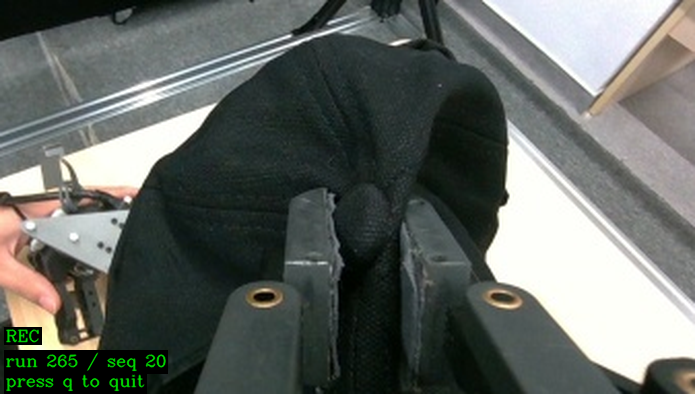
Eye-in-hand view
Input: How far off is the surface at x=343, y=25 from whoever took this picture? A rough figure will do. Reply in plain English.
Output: The depth is 1.6 metres.
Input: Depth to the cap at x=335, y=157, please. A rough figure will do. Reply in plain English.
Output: Approximately 0.1 metres.
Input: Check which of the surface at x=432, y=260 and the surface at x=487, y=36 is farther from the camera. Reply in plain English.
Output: It would be the surface at x=487, y=36.
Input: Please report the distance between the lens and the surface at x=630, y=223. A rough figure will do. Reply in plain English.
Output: About 1.3 metres.
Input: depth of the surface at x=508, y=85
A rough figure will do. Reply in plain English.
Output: About 1.6 metres from the camera.
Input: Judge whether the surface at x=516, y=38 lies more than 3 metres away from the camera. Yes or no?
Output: No
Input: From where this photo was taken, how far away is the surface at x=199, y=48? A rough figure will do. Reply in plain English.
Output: The camera is 1.5 metres from the surface at x=199, y=48.
